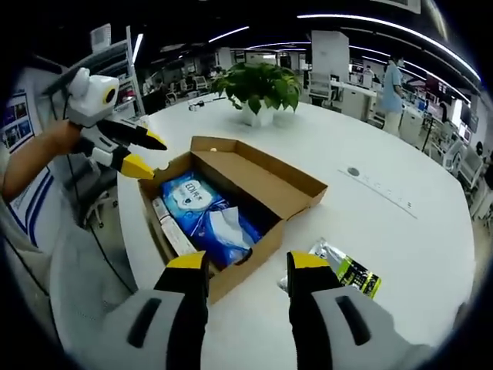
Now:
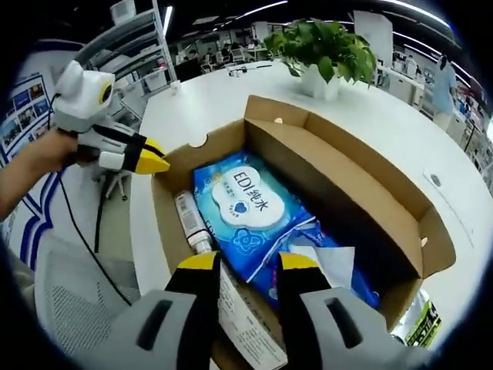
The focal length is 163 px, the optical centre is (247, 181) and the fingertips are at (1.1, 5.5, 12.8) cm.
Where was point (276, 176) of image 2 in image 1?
[209, 183]
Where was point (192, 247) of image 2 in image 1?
[162, 224]
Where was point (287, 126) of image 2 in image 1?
[219, 153]
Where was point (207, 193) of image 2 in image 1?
[170, 196]
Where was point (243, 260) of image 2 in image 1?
[189, 225]
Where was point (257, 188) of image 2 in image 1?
[198, 190]
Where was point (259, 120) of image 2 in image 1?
[199, 151]
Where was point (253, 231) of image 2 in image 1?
[194, 212]
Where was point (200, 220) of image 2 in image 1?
[166, 210]
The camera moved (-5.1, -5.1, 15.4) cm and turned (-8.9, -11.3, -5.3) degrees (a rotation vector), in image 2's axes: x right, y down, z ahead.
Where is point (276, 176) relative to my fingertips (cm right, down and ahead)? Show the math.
In image 1: (209, 183)
Lens distortion: too large to triangulate
Estimated depth ≈ 21.3 cm
Right of the camera ≈ 3.9 cm
Down from the camera ≈ -0.8 cm
Offset = (right, down, depth) - fingertips = (3.9, -0.8, 21.3) - (1.1, 5.5, 12.8) = (2.8, -6.3, 8.5) cm
Between the fingers? no
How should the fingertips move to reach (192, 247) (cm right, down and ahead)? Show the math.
In image 1: (162, 224)
Lens distortion: large, but it mostly cancels out here
With the camera's turn undone = (162, 224) rotated by (8.9, 11.3, 5.3) degrees = (199, 190)
Disparity in y = 190 - 247 = -57 px
Pixels from centre = 190 - 181 = 9 px
Depth = (focal length · move down - pixels from centre · move ahead) / disparity = (163 · (-5.1) - 9 · 15.4) / (-57) = (-831.3 - 138.6) / (-57) = -969.9 / (-57) = 17.0 cm
Right of the camera ≈ -6.4 cm
Down from the camera ≈ 7.6 cm
Offset = (right, down, depth) - fingertips = (-6.4, 7.6, 17.0) - (1.1, 5.5, 12.8) = (-7.5, 2.1, 4.2) cm
Between the fingers? no
